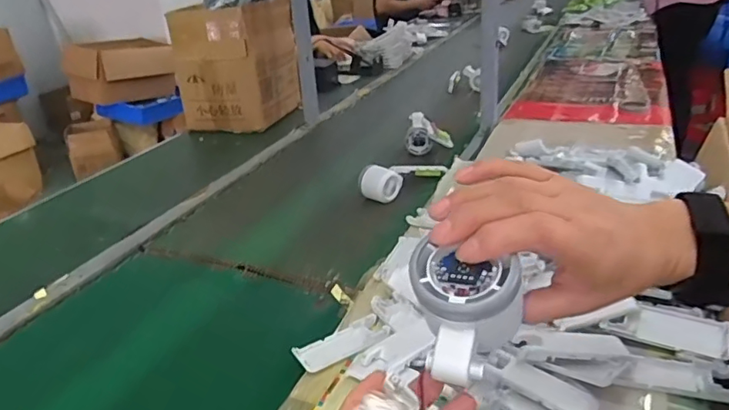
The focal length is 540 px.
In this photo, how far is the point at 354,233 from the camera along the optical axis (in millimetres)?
899

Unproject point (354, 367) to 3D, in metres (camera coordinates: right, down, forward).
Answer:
(-0.012, 0.162, 0.552)

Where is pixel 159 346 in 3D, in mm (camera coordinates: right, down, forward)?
(-257, 177, 660)

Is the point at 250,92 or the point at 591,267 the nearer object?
the point at 591,267

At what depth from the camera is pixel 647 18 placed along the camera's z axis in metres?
2.160

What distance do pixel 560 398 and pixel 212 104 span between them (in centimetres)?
105.1

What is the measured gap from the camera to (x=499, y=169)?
34.6cm

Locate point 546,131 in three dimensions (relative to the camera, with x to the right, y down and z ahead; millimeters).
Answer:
(370, -154, 1172)

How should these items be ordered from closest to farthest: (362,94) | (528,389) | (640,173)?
(528,389) < (640,173) < (362,94)

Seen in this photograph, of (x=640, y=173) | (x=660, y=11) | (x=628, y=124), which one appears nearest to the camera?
(x=640, y=173)

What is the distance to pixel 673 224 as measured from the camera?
351 millimetres

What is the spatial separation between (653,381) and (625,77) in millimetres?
1105

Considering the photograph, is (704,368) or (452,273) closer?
(452,273)

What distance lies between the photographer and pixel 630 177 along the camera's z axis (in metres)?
0.696

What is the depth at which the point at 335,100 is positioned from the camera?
5.075 ft

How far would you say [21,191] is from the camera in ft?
7.623

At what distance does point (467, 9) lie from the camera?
2.693 m

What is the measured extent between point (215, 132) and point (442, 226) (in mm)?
1123

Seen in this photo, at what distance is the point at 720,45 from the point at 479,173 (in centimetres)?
248.1

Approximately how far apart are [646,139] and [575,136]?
12.3cm

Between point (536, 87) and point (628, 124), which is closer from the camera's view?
point (628, 124)

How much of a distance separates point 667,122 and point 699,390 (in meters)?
0.760

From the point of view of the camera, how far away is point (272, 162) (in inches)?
46.70
